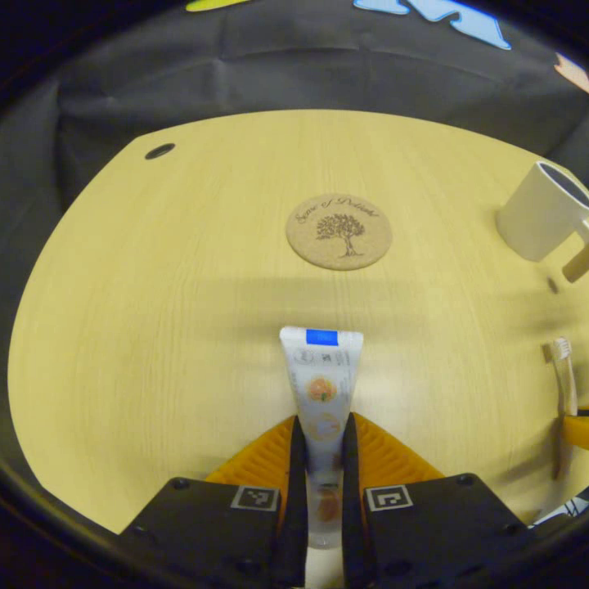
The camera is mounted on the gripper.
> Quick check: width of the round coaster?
92 mm.
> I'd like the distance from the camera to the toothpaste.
112 mm.
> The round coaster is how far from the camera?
216 mm.
